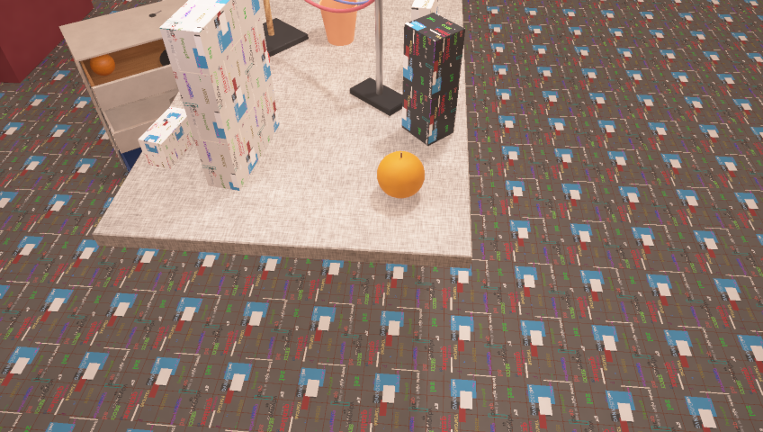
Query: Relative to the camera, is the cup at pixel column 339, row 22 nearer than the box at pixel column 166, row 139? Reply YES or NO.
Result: NO.
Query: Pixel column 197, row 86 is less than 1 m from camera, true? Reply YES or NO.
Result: YES.
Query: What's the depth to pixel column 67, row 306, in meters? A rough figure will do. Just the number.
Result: 1.7
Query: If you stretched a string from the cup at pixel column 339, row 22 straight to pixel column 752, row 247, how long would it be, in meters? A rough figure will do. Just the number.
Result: 1.6
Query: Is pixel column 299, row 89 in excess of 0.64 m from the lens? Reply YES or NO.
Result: YES.
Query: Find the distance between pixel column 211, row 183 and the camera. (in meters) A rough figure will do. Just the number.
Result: 0.9
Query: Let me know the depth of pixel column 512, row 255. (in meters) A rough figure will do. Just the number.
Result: 1.8
